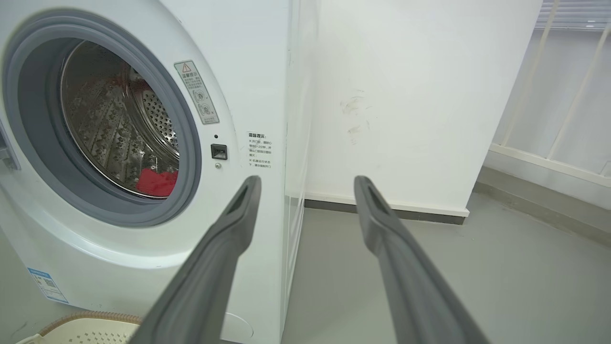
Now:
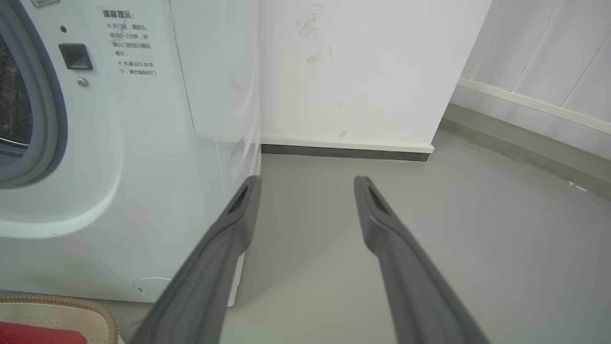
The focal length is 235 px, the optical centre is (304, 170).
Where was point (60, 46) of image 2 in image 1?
[211, 145]
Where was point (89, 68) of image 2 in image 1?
[225, 158]
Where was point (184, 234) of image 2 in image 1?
[256, 275]
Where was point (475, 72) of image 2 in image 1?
[508, 139]
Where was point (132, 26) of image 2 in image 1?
[263, 141]
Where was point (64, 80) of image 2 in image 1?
[206, 163]
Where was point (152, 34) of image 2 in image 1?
[273, 146]
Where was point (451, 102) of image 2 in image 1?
[486, 166]
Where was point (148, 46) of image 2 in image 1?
[269, 152]
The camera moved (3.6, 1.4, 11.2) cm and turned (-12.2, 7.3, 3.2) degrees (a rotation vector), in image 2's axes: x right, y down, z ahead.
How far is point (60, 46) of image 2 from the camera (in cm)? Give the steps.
Match in image 1: (211, 145)
Lens distortion: too large to triangulate
Estimated depth ≈ 19.4 cm
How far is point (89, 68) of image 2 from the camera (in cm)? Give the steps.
Match in image 1: (225, 158)
Lens distortion: too large to triangulate
Estimated depth ≈ 20.7 cm
